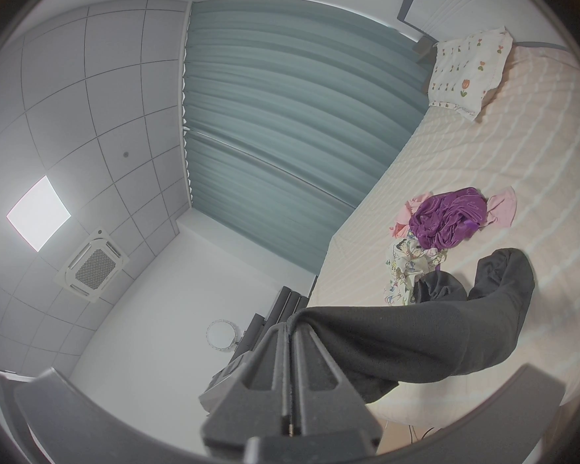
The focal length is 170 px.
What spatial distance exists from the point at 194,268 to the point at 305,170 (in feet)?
8.561

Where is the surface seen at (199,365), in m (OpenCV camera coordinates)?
(-1.426, 2.109, 2.045)

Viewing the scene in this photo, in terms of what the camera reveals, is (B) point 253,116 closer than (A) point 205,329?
Yes

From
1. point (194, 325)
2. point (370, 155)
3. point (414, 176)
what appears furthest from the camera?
point (194, 325)

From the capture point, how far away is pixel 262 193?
2.313 metres

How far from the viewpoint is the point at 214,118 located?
1754mm

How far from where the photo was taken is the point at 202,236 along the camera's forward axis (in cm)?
291.7

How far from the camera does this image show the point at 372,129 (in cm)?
132.1

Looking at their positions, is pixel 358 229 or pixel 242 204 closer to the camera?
pixel 358 229

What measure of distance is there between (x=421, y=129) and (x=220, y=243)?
3111 millimetres

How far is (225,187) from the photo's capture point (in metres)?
2.490

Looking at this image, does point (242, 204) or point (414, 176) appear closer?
point (414, 176)

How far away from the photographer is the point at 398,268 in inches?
16.78

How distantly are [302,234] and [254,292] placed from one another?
4.615 feet

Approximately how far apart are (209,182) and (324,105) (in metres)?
2.057

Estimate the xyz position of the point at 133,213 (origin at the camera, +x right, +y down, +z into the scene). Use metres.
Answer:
(-2.216, -0.271, 1.868)

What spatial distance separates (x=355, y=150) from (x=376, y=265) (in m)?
1.234

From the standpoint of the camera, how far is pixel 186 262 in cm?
290.6

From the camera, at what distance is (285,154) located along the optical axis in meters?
1.807

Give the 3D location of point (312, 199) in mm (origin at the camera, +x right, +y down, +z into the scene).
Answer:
(284, -398, 2090)

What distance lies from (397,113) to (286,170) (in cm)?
128.3

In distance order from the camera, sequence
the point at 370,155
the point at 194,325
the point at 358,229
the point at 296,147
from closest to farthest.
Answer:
the point at 358,229 → the point at 370,155 → the point at 296,147 → the point at 194,325

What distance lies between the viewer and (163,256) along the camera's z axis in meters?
2.806
